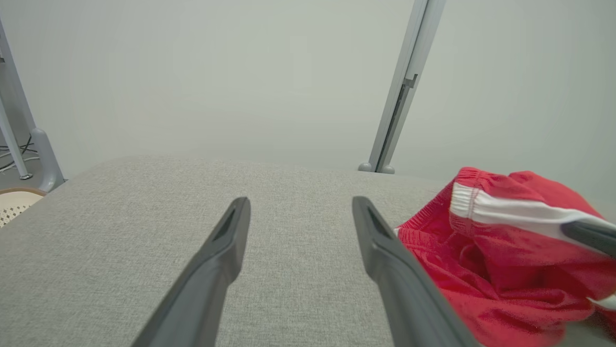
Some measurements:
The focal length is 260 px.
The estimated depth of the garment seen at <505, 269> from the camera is 17.6 centimeters.
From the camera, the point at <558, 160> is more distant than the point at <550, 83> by 9.9 centimeters.
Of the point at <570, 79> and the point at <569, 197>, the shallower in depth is the point at <569, 197>.
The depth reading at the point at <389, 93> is 68.2 centimeters.
